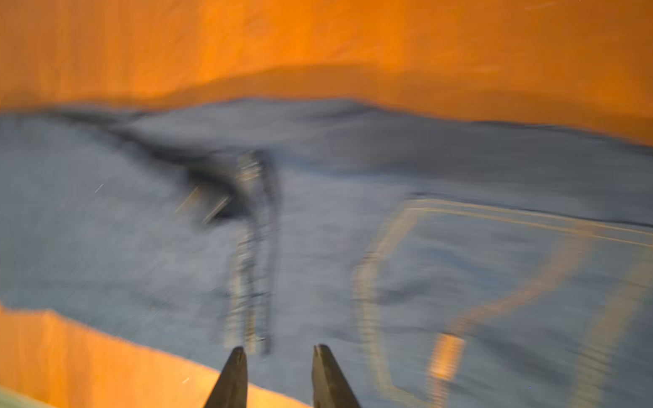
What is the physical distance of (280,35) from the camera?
20.5 centimetres

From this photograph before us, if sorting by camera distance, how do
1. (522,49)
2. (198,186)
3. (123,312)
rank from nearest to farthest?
(522,49)
(198,186)
(123,312)

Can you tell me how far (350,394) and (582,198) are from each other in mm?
195

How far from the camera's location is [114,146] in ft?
0.744

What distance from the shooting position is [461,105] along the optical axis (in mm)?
200

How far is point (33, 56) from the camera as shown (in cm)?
22.7

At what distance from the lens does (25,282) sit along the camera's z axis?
0.260m

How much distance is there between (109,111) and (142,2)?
9.1 centimetres

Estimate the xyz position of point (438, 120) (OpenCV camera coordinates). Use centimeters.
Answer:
(7.2, -5.3, 20.2)

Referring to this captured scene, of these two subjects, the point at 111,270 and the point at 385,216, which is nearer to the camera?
the point at 385,216

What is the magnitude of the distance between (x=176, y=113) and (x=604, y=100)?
0.942 feet

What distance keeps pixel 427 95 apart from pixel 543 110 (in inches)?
2.66

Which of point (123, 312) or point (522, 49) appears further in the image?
point (123, 312)

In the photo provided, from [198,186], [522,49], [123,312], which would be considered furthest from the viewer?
[123,312]

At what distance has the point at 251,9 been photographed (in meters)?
0.204

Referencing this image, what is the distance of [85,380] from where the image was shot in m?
0.270

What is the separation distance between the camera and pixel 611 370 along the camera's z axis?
201 mm

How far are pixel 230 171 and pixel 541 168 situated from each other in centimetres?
21.0

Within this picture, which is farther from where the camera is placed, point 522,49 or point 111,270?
point 111,270

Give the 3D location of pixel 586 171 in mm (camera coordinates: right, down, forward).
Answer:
(152, -18, 195)

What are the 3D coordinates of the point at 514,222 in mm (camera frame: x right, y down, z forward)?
(115, 11, 198)

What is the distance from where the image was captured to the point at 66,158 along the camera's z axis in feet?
0.766

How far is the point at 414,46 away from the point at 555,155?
0.107 metres
